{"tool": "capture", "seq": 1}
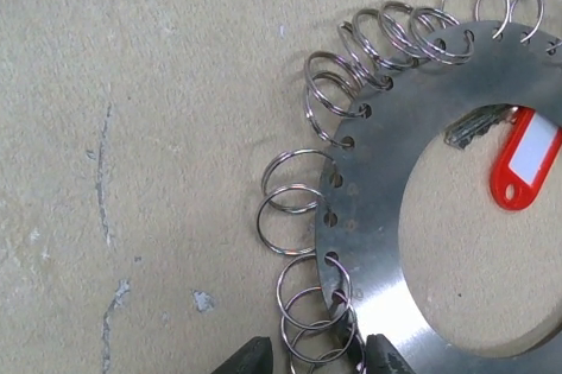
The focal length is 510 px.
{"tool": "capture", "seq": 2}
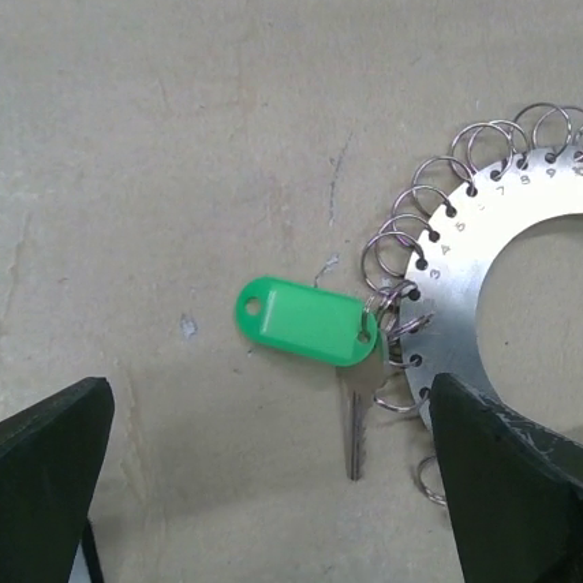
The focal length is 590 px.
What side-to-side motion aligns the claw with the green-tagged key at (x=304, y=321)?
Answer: 0.009 meters right
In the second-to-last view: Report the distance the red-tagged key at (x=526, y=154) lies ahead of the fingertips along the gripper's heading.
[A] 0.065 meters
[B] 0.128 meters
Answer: A
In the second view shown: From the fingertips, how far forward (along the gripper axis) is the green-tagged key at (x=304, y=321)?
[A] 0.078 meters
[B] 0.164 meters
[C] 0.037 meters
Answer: C
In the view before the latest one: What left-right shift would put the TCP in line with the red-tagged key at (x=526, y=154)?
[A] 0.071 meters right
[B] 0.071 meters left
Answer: A
